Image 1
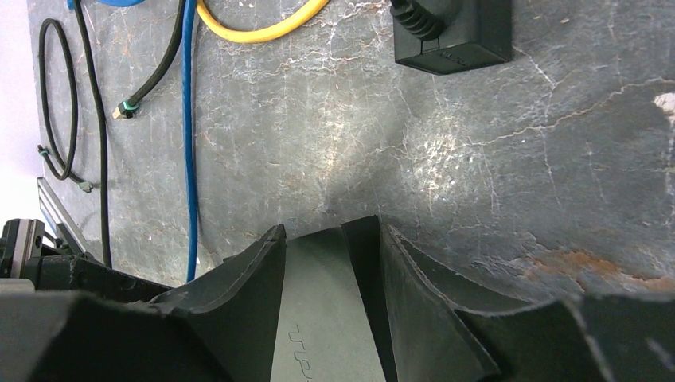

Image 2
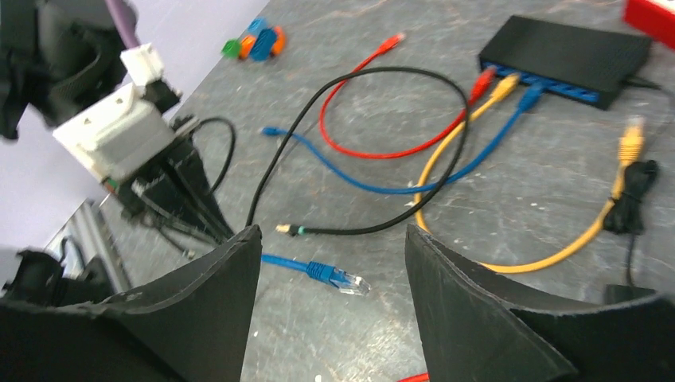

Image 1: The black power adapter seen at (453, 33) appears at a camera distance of 9 centimetres.
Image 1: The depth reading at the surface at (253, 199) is 22 centimetres.
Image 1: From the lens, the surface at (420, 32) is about 9 centimetres away.
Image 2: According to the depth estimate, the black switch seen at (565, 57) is 34 centimetres from the camera.
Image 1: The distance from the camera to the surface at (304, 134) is 18 centimetres.
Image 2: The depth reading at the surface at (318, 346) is 36 centimetres.
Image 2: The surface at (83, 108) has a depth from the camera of 25 centimetres.
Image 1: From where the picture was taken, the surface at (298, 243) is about 16 centimetres away.
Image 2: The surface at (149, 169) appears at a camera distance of 24 centimetres.
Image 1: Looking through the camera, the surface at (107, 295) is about 17 centimetres away.
